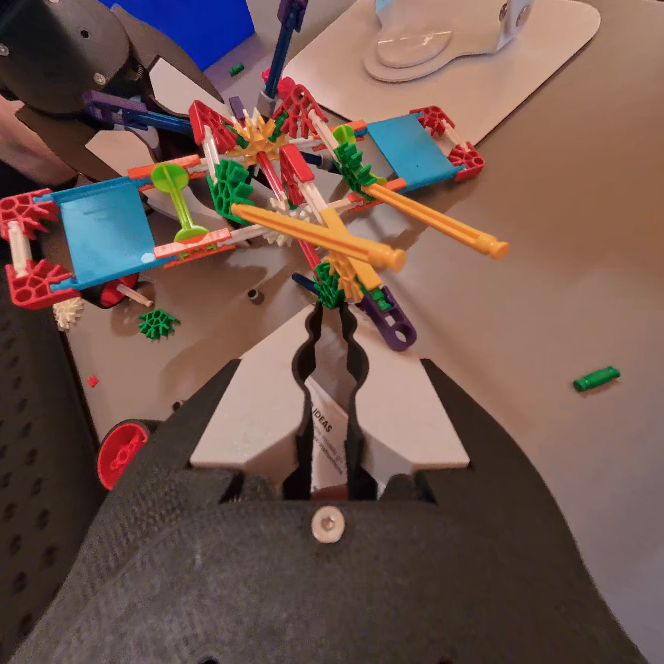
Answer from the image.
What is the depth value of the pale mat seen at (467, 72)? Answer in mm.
217
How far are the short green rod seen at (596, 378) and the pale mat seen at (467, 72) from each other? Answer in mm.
241
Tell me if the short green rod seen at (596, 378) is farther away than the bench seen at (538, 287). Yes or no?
No.
